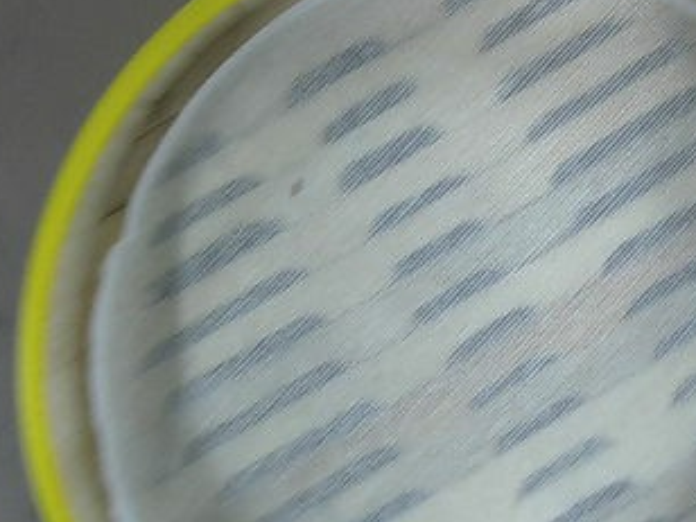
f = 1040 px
- 3D dist pixel column 123, row 441 to pixel column 254, row 459 (centimeters): 4
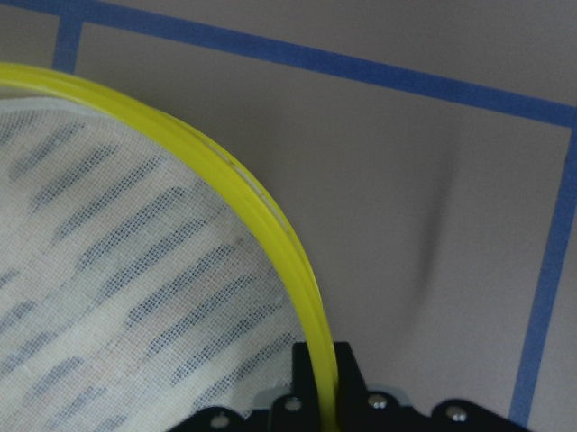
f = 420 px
- 3D dist pixel column 534, row 344 to pixel column 332, row 318 (centimeters): 10
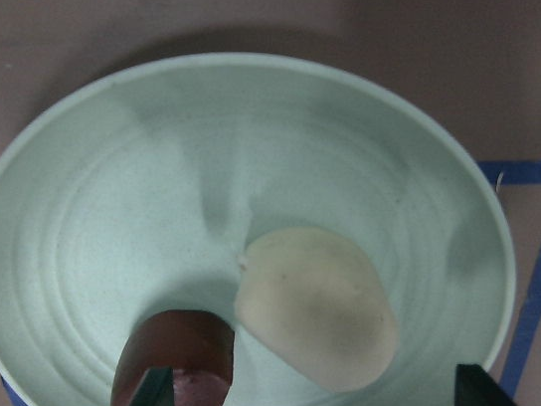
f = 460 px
- 3D dist pixel column 321, row 405 to pixel column 521, row 339 (centimeters): 10
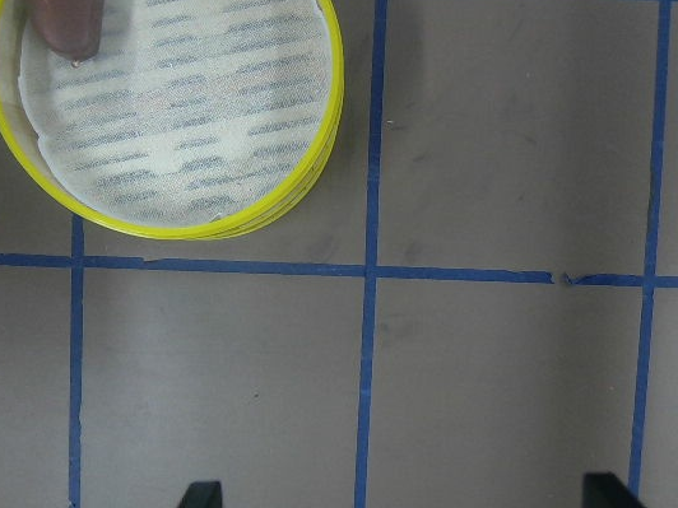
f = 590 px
- 3D dist pixel column 347, row 168 to pixel column 42, row 264 (centimeters): 27
